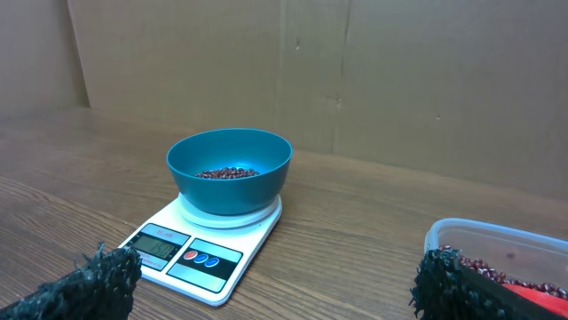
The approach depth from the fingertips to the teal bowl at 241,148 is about 37 centimetres.
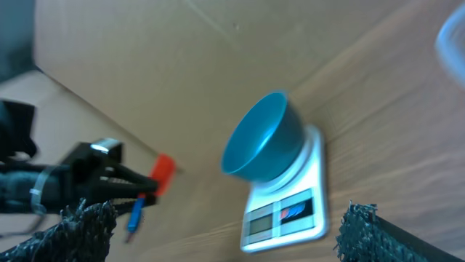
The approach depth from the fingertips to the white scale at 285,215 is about 18 centimetres.
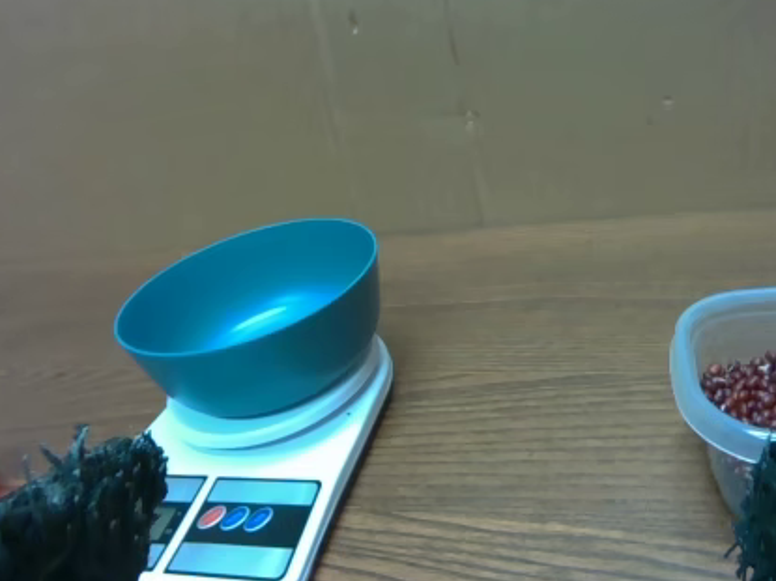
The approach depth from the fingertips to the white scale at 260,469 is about 19 centimetres.
